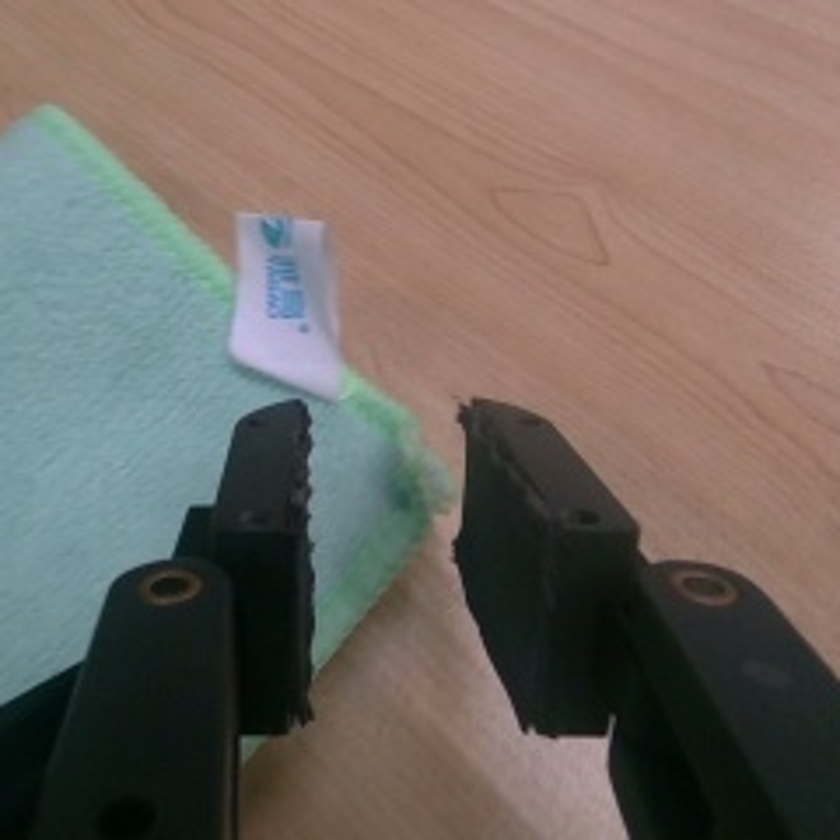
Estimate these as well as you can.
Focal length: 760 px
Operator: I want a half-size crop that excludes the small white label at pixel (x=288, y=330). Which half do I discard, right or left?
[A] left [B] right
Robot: A
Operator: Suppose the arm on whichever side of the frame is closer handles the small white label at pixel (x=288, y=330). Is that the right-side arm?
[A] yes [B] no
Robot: B
